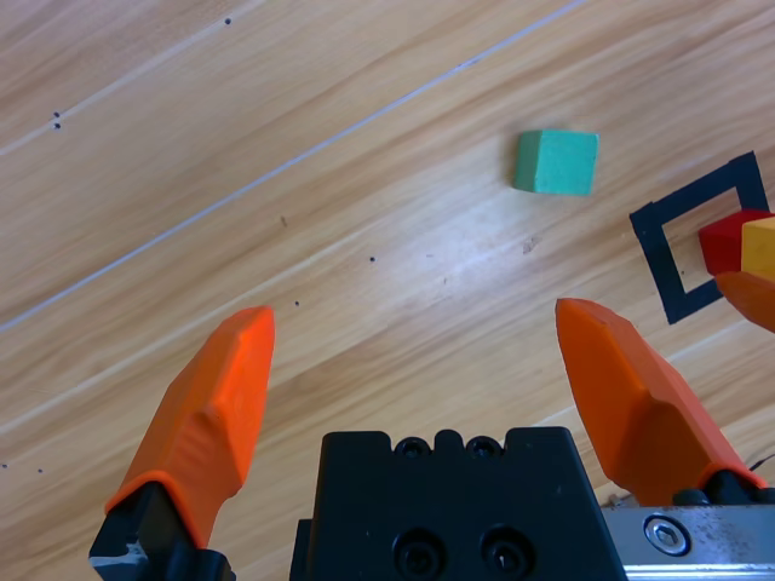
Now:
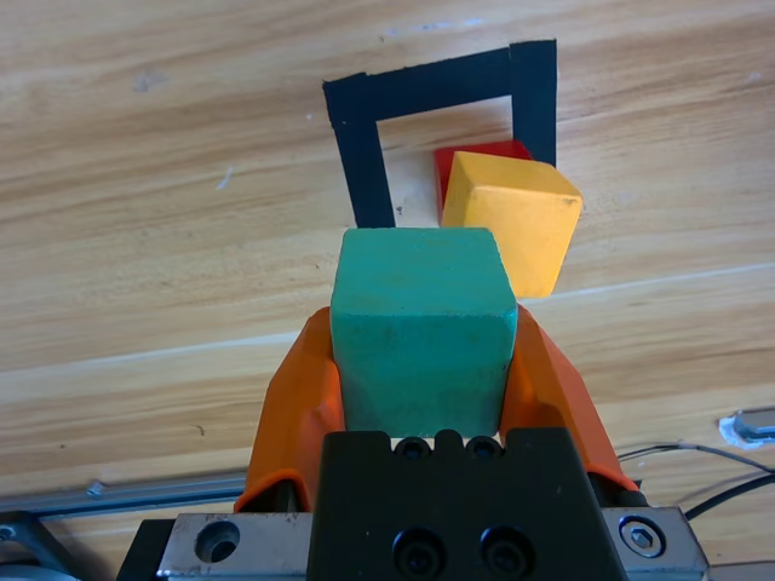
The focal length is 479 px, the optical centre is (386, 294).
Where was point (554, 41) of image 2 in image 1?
[752, 152]
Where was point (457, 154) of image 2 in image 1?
[748, 224]
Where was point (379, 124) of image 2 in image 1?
[663, 226]
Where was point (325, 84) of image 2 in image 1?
[630, 215]
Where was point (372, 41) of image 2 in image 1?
[653, 184]
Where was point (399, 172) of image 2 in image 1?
[679, 251]
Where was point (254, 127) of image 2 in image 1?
[592, 252]
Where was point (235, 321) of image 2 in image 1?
hidden
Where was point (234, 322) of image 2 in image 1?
hidden
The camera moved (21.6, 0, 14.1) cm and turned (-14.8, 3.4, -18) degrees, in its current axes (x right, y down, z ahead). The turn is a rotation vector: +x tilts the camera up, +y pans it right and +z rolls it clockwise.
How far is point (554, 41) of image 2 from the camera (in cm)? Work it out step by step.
Match in image 1: (752, 152)
Lens distortion: small
With the camera's turn undone = (752, 152) rotated by (14.8, -3.4, 18) degrees = (782, 143)
Shift in x = 782 − 554 = 228 px
Pixels from centre = 782 − 386 = 396 px
Depth = (focal length × move right − pixels from centre × move ahead) / shift = (479 × 21.6 − 396 × 14.1) / 228 = (10346.4 − 5583.6) / 228 = 4762.8 / 228 = 20.9 cm
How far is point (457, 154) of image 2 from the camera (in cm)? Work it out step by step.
Match in image 1: (748, 224)
Lens distortion: small
With the camera's turn undone = (748, 224) rotated by (14.8, -3.4, 18) degrees = (742, 213)
Shift in x = 742 − 457 = 285 px
Pixels from centre = 742 − 386 = 356 px
Depth = (focal length × move right − pixels from centre × move ahead) / shift = (479 × 21.6 − 356 × 14.1) / 285 = (10346.4 − 5019.6) / 285 = 5326.8 / 285 = 18.7 cm
